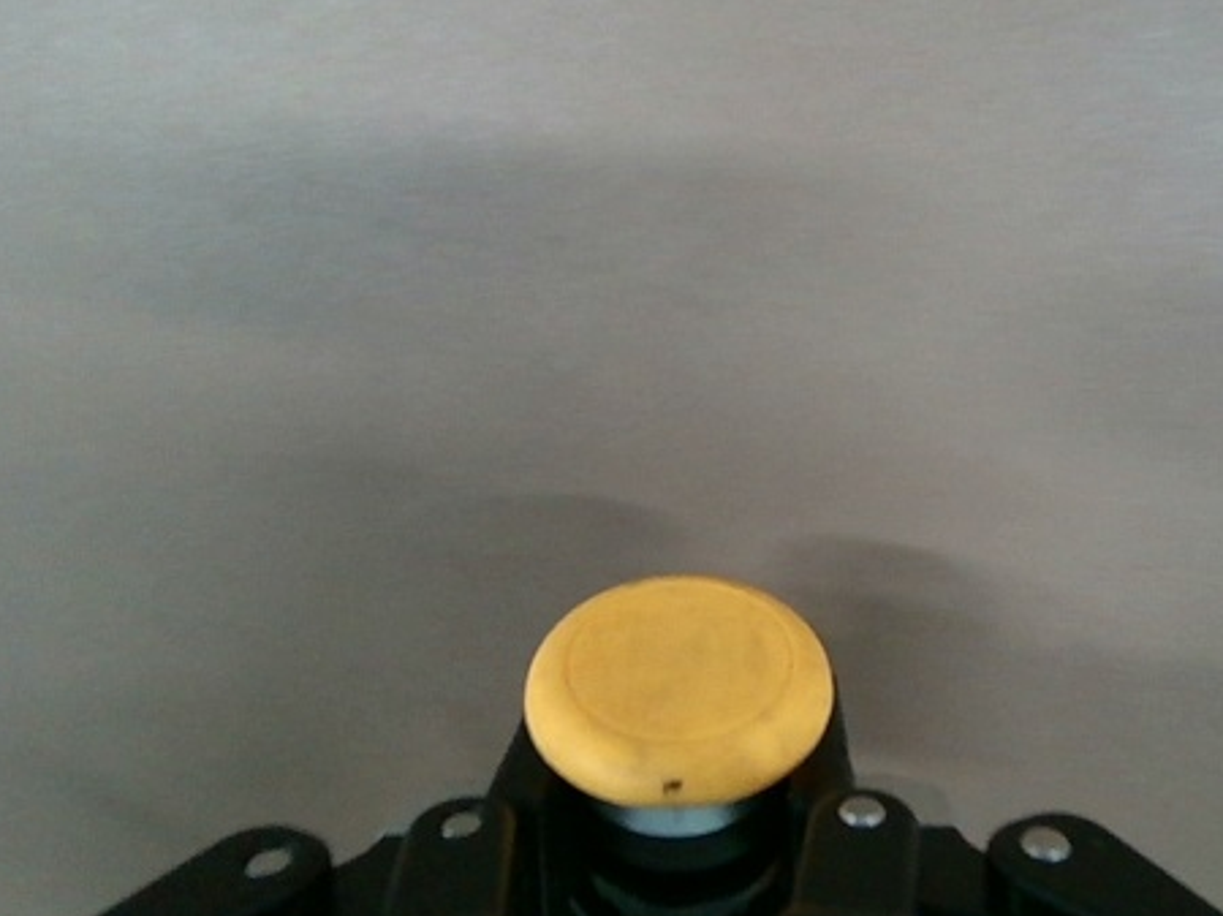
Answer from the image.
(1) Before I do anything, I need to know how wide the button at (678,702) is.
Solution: 38 mm.
